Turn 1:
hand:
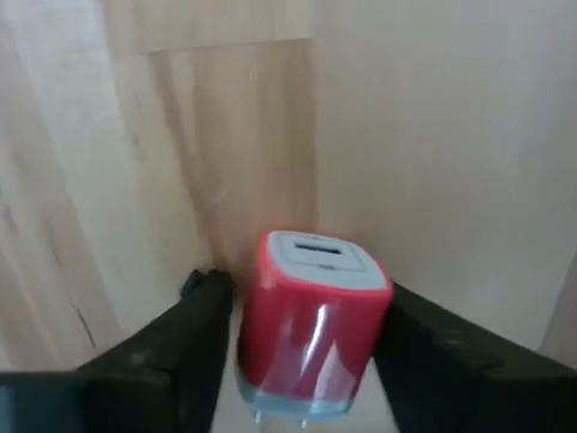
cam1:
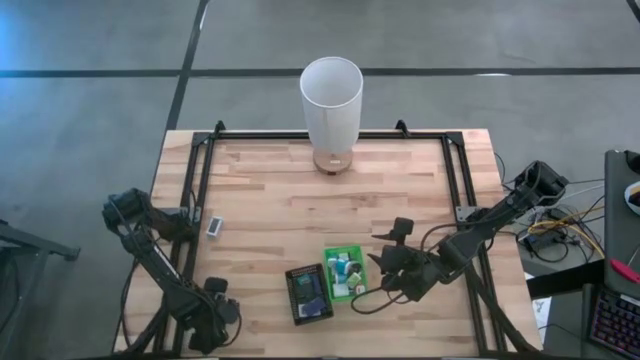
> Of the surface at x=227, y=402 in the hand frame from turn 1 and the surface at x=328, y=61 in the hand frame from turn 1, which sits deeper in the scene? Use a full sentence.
From the camera's viewpoint, the farther of the surface at x=227, y=402 in the hand frame from turn 1 and the surface at x=328, y=61 in the hand frame from turn 1 is the surface at x=227, y=402 in the hand frame from turn 1.
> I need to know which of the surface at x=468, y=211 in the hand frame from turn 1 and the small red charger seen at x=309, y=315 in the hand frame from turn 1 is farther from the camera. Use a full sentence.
Of the surface at x=468, y=211 in the hand frame from turn 1 and the small red charger seen at x=309, y=315 in the hand frame from turn 1, the one sitting further away is the surface at x=468, y=211 in the hand frame from turn 1.
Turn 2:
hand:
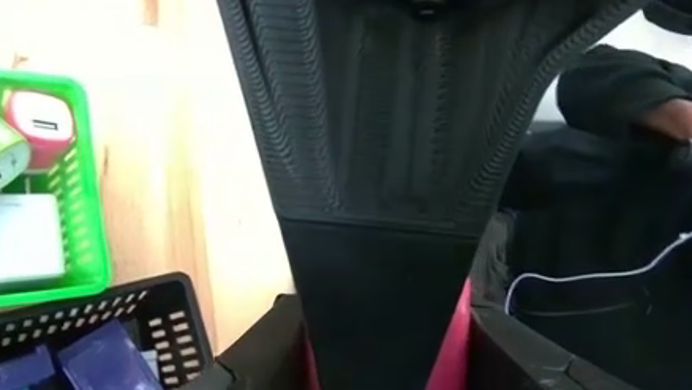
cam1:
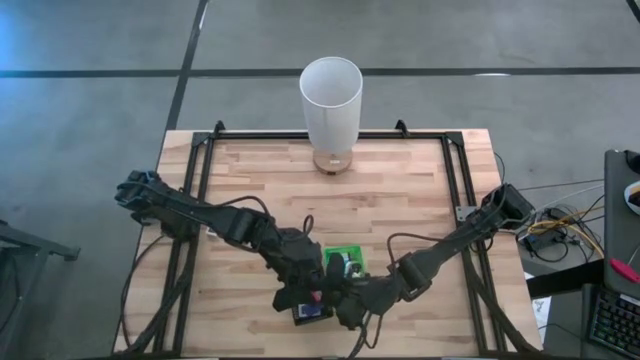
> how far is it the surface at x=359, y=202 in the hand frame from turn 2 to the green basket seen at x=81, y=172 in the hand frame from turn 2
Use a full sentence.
The estimated distance from the green basket seen at x=81, y=172 in the hand frame from turn 2 to the surface at x=359, y=202 in the hand frame from turn 2 is 0.237 m.
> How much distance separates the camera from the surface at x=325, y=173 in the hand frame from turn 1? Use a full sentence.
Judging by eye, the surface at x=325, y=173 in the hand frame from turn 1 is 0.097 m from the camera.
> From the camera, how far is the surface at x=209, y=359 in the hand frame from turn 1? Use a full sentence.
The camera sees the surface at x=209, y=359 in the hand frame from turn 1 at a depth of 0.078 m.
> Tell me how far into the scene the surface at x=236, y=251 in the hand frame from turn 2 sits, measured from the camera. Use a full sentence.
The distance from the camera to the surface at x=236, y=251 in the hand frame from turn 2 is 0.354 m.
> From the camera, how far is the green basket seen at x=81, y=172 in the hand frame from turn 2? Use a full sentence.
The green basket seen at x=81, y=172 in the hand frame from turn 2 has a depth from the camera of 0.257 m.
